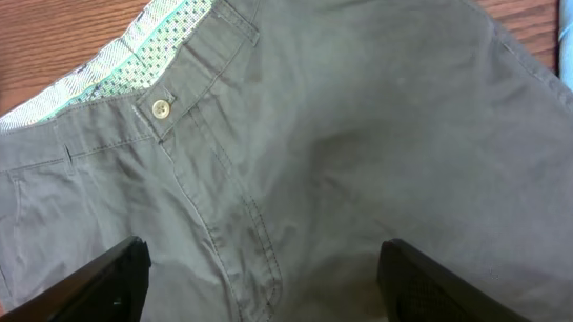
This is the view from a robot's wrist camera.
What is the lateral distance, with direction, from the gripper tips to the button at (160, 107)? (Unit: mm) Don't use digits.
eighty-three millimetres to the left
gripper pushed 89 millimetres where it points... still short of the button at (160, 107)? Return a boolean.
true
